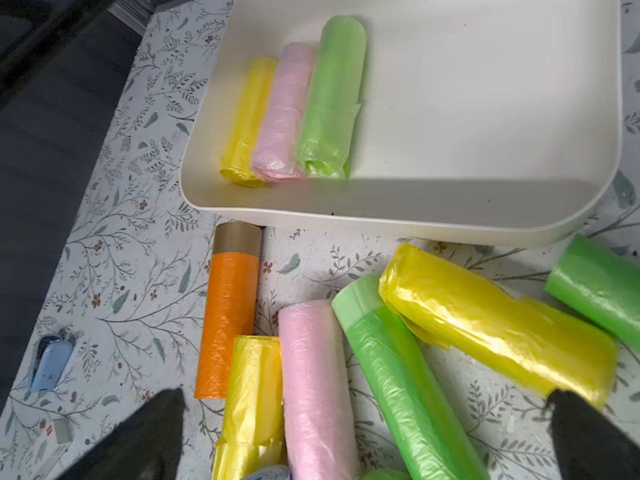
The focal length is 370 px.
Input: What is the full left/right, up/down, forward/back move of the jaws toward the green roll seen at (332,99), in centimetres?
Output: It's 3.8 cm left, 1.2 cm up and 28.5 cm forward.
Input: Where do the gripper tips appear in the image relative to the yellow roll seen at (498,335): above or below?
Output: The gripper tips appear below the yellow roll seen at (498,335) in the image.
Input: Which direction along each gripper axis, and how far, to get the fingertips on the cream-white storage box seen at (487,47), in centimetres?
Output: That's 10.5 cm right, 5.3 cm up and 30.4 cm forward.
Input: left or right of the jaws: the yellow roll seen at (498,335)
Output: For the yellow roll seen at (498,335), it's right.
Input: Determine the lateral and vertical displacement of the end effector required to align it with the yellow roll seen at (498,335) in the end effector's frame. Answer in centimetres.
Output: The alignment correction needed for the yellow roll seen at (498,335) in gripper coordinates is 7.7 cm right and 8.2 cm down.
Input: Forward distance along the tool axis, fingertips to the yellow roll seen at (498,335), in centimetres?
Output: Around 10.7 cm forward.
